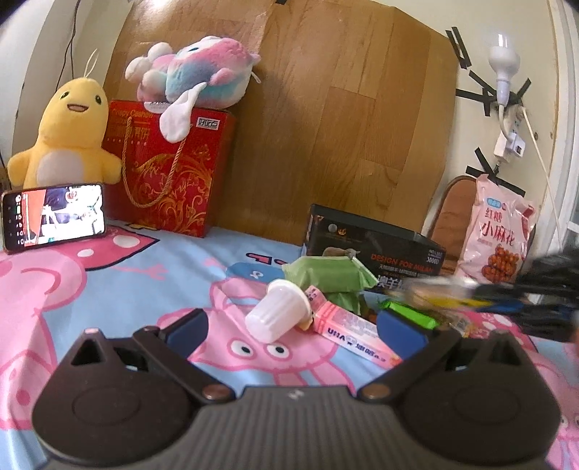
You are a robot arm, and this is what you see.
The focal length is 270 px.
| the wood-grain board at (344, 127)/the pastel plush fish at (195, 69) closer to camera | pastel plush fish |
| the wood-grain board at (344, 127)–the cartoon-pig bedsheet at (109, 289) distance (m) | 0.441 |
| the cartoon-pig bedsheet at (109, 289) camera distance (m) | 0.203 |
